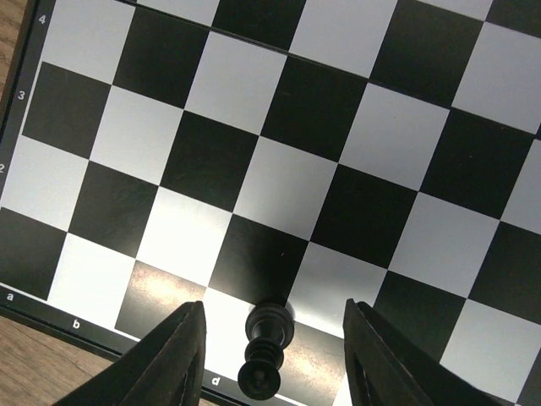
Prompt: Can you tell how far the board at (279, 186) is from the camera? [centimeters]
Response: approximately 12.7 centimeters

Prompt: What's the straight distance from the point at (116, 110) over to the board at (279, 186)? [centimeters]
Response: approximately 7.2 centimeters

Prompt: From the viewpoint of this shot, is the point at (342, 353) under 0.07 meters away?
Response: no

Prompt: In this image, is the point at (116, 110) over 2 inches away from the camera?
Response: yes

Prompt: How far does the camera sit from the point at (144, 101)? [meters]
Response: approximately 0.130 meters

